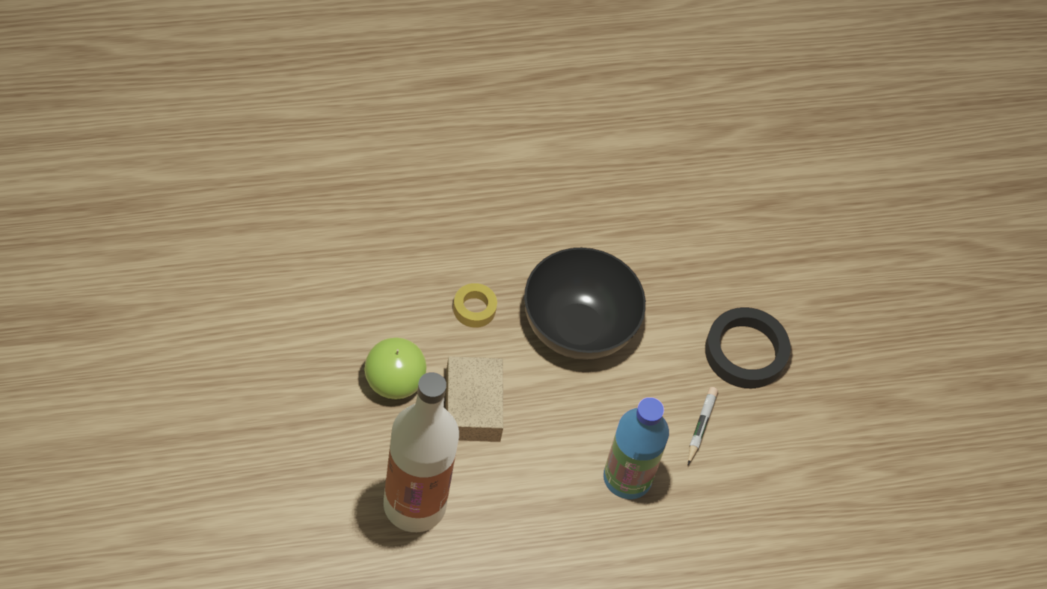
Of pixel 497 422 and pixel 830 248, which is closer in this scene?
pixel 497 422

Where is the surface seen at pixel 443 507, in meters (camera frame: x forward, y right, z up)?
(2.468, -0.094, -0.253)

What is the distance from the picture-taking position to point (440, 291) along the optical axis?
8.722 ft

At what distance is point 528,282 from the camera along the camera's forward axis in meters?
2.60

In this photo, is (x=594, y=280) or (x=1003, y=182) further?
(x=1003, y=182)

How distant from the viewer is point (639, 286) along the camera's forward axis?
261.7cm

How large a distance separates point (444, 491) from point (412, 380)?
0.559 ft

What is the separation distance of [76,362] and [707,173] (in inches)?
34.15

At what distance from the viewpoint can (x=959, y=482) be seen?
2596 mm

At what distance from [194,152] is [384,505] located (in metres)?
0.57

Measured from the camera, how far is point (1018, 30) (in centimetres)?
298.5

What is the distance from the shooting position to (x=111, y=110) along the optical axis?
274.8cm

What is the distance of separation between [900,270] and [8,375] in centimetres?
115.2

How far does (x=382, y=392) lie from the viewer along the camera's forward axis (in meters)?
2.53

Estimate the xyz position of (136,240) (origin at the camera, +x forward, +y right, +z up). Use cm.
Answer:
(264.9, -49.2, 6.9)

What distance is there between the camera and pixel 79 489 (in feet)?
8.09
